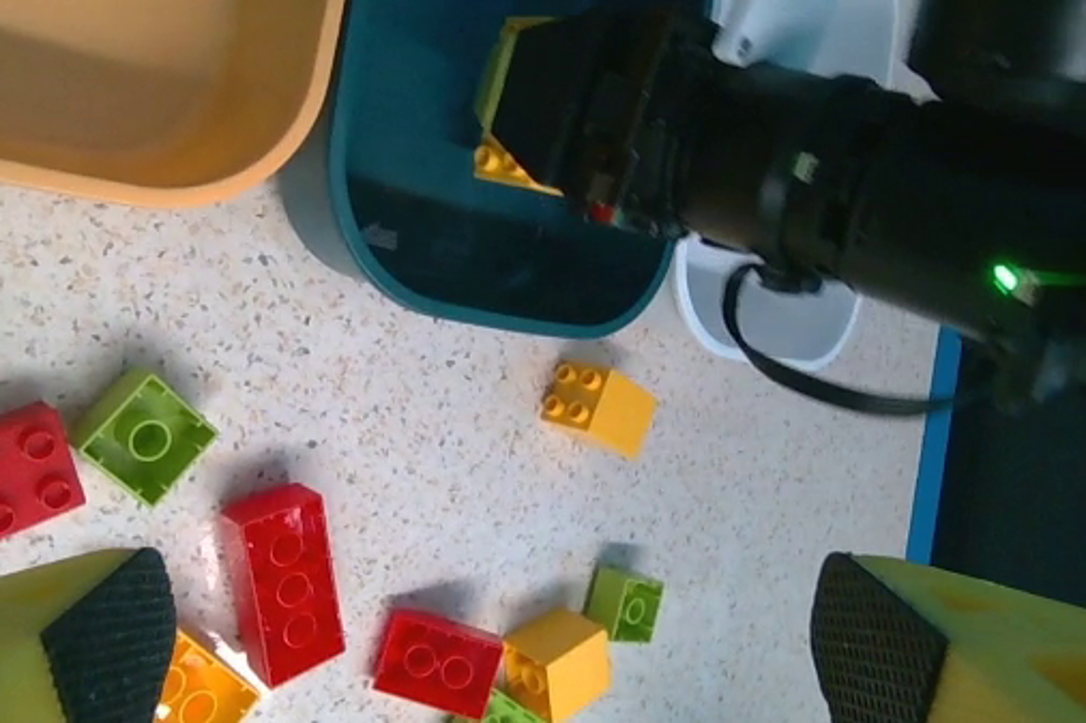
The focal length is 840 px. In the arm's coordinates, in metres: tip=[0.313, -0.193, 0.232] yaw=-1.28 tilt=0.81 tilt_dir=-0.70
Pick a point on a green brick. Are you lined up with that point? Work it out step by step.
Green brick: pixel (140, 434)
Spot straight below the gripper: (32, 365)
Offset right in the picture ≈ 0.027 m
Offset up in the picture ≈ -0.023 m
Picture right, in the arm's axes = (cos(yaw), sin(yaw)) = (cos(-1.28), sin(-1.28)) = (0.287, -0.958)
Picture up, in the arm's axes = (-sin(yaw), cos(yaw)) = (0.958, 0.287)
Move = offset right · picture right + offset up · picture up = 0.027 · (0.287, -0.958) + (-0.023) · (0.958, 0.287) = (-0.014, -0.032) m
Target = tip + move = (0.313, -0.193) + (-0.014, -0.032) = (0.299, -0.225) m
Distance to move = √((-0.014)² + (-0.032)²) = 0.035 m
Lined up (within 0.02 m)? 0.035 ≥ 0.02, so no
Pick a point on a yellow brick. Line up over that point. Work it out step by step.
Yellow brick: pixel (559, 653)
Spot straight below the gripper: (32, 365)
Offset right in the picture ≈ 0.204 m
Offset up in the picture ≈ -0.149 m
Picture right, in the arm's axes = (cos(yaw), sin(yaw)) = (cos(-1.28), sin(-1.28)) = (0.287, -0.958)
Picture up, in the arm's axes = (-sin(yaw), cos(yaw)) = (0.958, 0.287)
Move = offset right · picture right + offset up · picture up = 0.204 · (0.287, -0.958) + (-0.149) · (0.958, 0.287) = (-0.084, -0.238) m
Target = tip + move = (0.313, -0.193) + (-0.084, -0.238) = (0.229, -0.431) m
Distance to move = √((-0.084)² + (-0.238)²) = 0.252 m
Lined up to begin with (within 0.02 m)? 0.252 ≥ 0.02, so no
